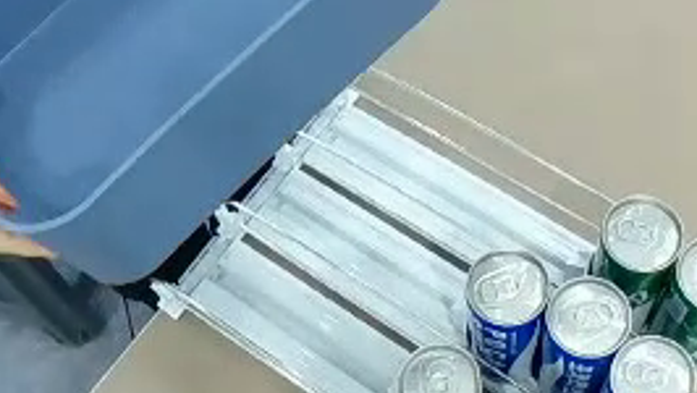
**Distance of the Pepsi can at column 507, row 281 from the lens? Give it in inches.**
22.3 inches

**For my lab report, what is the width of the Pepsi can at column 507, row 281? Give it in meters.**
0.044 meters

